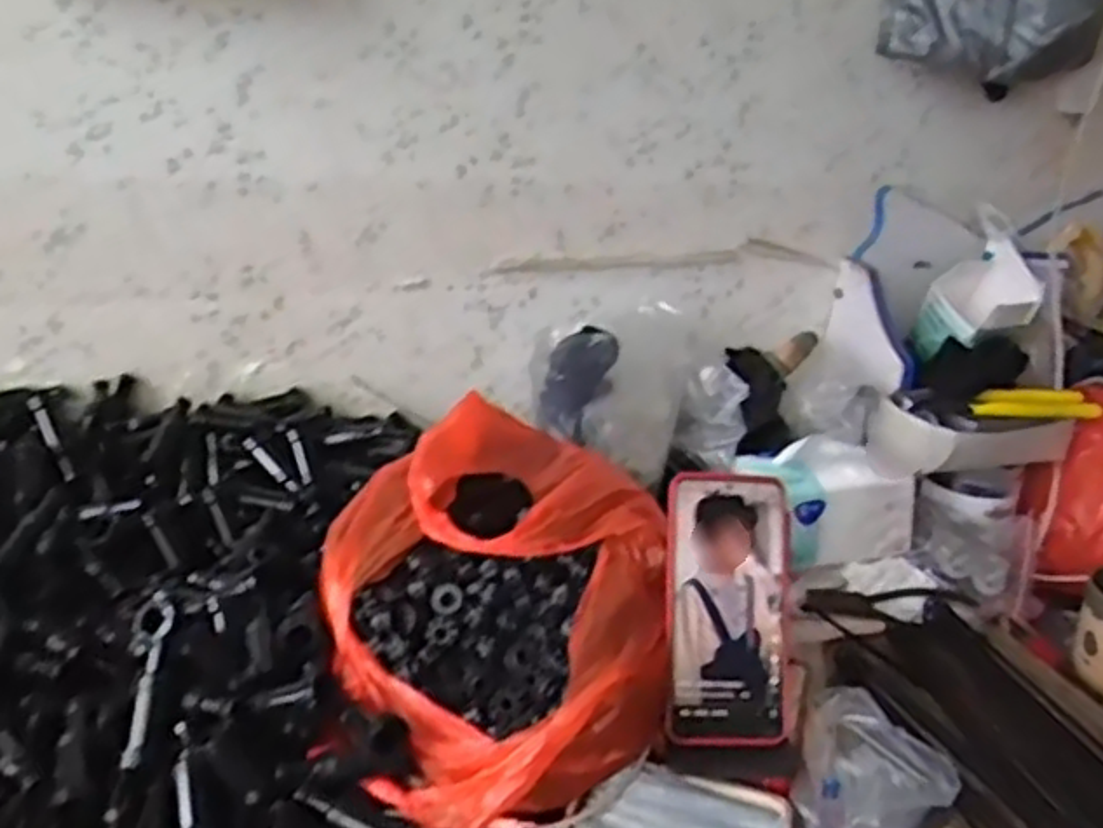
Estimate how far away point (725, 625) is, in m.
0.614
